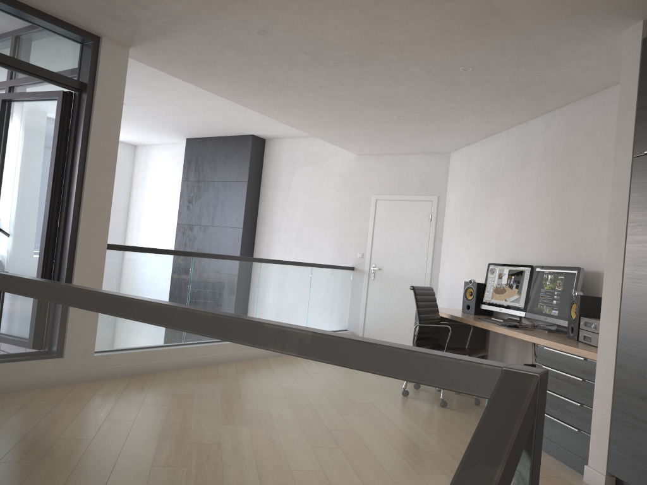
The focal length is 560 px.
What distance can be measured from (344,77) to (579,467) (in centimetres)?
337

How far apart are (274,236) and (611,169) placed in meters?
5.42

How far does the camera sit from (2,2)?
3.76 meters

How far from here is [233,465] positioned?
1.10 meters

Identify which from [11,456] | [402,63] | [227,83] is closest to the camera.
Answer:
[11,456]

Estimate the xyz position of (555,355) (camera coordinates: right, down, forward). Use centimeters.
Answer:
(153, 75, 371)

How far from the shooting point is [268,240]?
882cm

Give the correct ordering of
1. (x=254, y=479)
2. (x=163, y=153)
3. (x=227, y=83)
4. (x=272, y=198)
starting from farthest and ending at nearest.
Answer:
(x=163, y=153), (x=272, y=198), (x=227, y=83), (x=254, y=479)

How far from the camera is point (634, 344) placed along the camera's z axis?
3040 mm

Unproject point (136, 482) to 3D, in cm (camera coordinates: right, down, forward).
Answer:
(-42, 53, 125)

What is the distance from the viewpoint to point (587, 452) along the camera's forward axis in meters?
3.31

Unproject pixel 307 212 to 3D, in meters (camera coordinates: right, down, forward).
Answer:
(-0.24, -0.45, 8.44)

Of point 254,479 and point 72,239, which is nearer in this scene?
point 254,479

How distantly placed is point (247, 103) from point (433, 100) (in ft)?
6.39

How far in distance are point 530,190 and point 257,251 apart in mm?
4746

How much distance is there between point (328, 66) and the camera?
4.52m

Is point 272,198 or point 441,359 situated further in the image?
point 272,198

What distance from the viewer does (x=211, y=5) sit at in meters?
3.62

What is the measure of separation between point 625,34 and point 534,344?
2.66m

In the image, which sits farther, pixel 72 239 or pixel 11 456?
pixel 72 239

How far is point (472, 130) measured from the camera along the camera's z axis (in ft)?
19.8

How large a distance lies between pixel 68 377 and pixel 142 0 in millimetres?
2980

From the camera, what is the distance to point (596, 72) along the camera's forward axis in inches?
160
